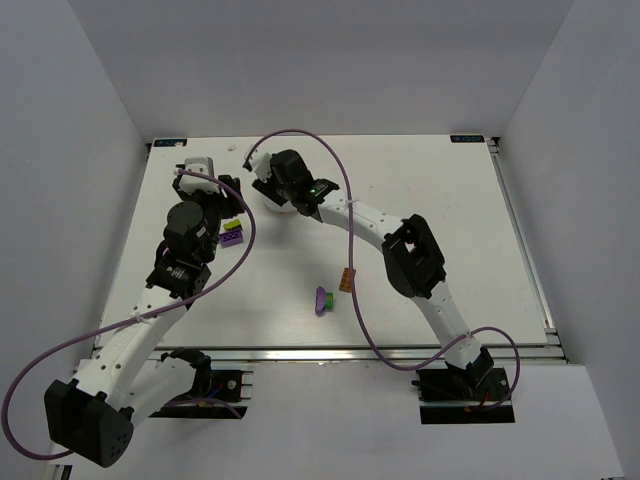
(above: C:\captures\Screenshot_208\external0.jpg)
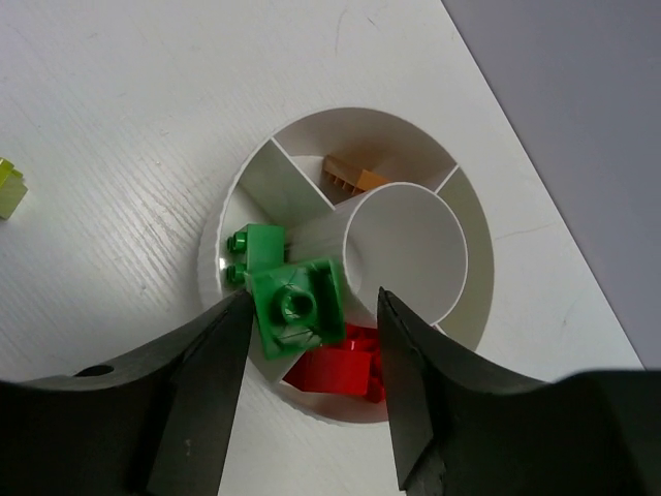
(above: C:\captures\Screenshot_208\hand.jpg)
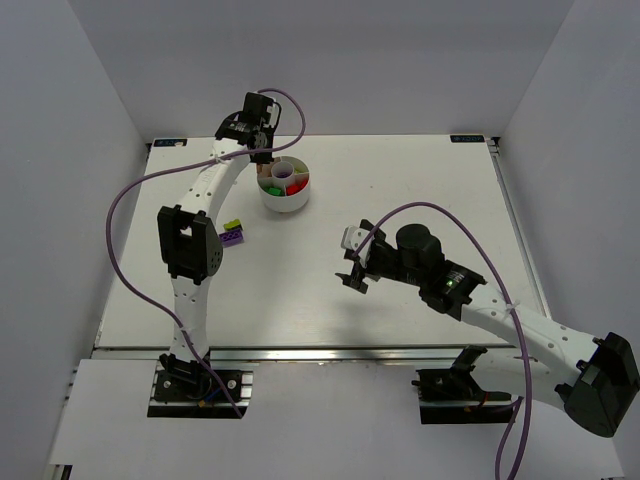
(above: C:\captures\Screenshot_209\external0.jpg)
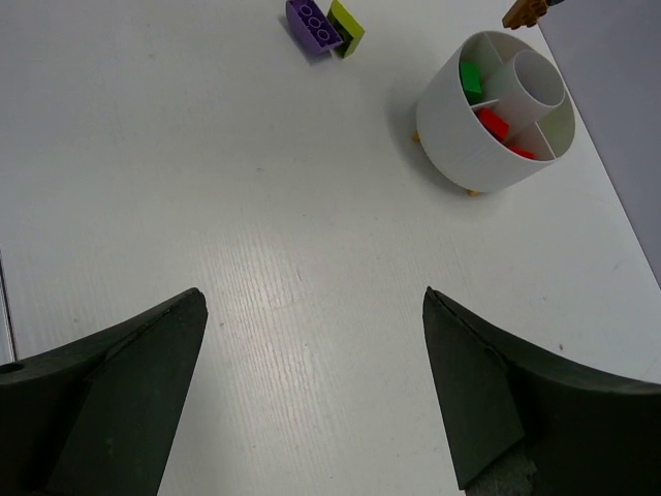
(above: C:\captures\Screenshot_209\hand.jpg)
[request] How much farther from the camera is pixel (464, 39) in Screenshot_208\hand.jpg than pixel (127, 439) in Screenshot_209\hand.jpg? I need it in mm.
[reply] 264 millimetres
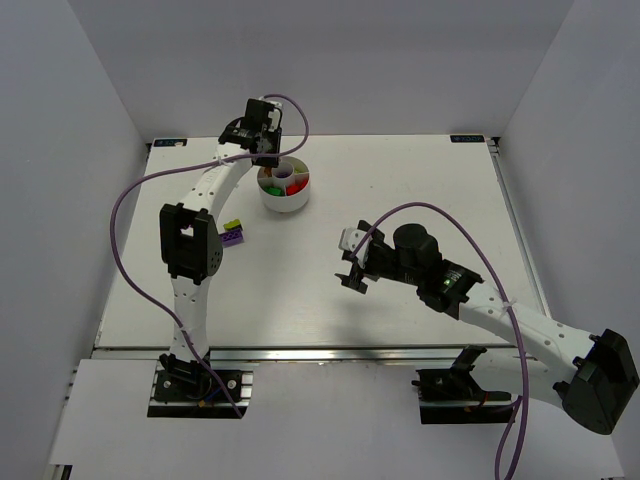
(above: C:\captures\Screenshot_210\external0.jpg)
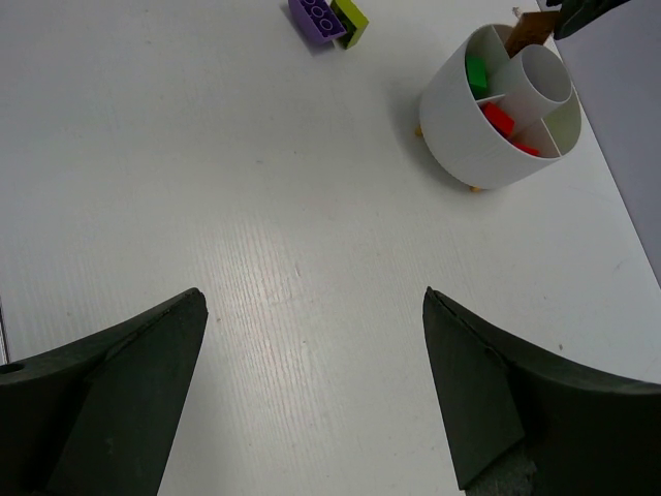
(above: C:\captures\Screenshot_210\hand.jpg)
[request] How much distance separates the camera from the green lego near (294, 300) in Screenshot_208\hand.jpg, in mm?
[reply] 132 millimetres
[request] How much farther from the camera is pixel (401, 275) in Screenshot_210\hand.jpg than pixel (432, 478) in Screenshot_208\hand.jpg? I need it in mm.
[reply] 314 millimetres
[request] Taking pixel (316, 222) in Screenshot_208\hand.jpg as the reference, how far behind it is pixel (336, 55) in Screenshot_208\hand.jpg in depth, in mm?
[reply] 110 millimetres
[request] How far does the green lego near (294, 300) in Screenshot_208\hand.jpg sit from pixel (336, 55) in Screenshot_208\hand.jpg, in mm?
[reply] 235 millimetres
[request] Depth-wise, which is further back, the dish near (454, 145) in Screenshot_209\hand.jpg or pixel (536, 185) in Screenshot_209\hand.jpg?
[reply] pixel (536, 185) in Screenshot_209\hand.jpg
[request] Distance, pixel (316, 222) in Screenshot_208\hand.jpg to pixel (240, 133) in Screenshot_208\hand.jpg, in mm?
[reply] 110 millimetres
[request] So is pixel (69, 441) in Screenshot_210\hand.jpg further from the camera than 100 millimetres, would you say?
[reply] nope
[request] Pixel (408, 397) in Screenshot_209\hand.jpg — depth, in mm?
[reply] 364 millimetres
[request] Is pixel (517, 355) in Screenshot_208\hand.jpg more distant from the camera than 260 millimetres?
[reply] yep
